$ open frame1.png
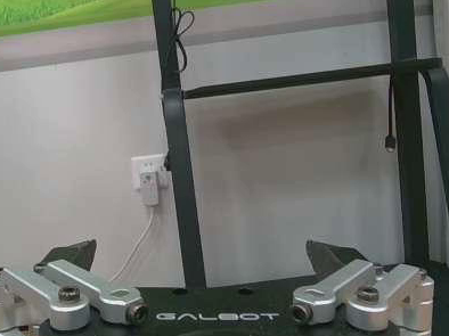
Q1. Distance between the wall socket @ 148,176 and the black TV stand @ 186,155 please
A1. roughly 28.3 cm

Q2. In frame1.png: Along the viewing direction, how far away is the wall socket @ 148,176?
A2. roughly 110.7 cm

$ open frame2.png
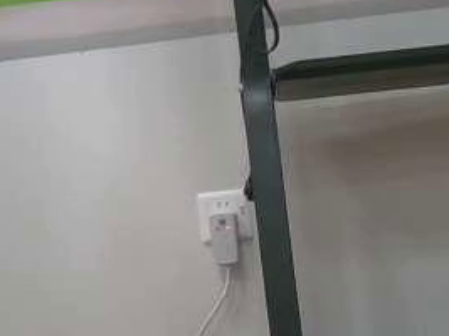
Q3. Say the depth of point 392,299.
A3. roughly 110.1 cm

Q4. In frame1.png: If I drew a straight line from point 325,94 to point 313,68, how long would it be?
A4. roughly 7.0 cm

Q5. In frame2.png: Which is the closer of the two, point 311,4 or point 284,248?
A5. point 284,248

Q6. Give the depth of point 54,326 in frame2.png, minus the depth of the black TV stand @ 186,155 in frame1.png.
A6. 31.8 cm

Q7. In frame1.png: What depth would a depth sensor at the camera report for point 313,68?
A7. roughly 111.1 cm

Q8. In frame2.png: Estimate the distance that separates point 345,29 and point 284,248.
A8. roughly 45.1 cm

